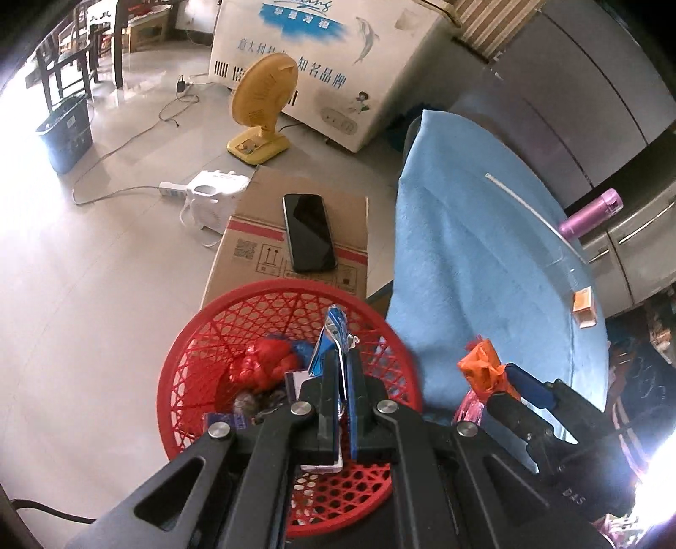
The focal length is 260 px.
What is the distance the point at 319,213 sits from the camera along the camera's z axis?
410mm

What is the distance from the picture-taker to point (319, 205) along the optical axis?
41.6 cm

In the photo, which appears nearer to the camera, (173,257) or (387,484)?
(387,484)

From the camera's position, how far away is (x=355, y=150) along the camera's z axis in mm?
1065

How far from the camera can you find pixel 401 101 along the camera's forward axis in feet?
3.222

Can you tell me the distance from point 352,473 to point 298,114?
1310 millimetres

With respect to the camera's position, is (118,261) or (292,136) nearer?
(118,261)

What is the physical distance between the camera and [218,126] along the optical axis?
94.5cm

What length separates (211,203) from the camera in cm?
61.2

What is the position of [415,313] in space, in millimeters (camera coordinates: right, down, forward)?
(76, 23, 248)

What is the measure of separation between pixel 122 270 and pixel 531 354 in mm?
1004

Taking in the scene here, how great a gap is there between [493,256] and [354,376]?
267 millimetres

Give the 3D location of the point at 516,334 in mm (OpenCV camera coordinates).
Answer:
(203, 51, 243)

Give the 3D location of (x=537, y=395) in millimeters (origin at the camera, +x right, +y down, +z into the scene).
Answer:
(146, 77, 136)

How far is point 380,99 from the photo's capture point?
0.805m

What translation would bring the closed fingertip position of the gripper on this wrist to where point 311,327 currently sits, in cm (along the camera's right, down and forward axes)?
(-2.8, 0.5, 14.9)

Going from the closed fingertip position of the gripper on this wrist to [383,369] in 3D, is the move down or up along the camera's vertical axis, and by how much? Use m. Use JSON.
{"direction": "down", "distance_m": 0.047}

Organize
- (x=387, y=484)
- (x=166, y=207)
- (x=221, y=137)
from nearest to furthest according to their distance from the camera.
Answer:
(x=387, y=484)
(x=166, y=207)
(x=221, y=137)

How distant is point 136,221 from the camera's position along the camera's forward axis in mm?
678

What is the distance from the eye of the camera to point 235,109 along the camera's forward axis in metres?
0.692

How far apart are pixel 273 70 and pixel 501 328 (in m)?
0.959

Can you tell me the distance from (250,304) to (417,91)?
1.424 metres

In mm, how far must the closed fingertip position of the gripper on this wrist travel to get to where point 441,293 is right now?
140

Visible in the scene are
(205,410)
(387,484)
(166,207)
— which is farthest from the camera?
(166,207)

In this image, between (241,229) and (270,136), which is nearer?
(241,229)

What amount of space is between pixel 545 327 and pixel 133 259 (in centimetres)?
102.7

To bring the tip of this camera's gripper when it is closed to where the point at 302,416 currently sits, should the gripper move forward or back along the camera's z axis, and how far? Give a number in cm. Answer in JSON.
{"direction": "back", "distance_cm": 5.7}
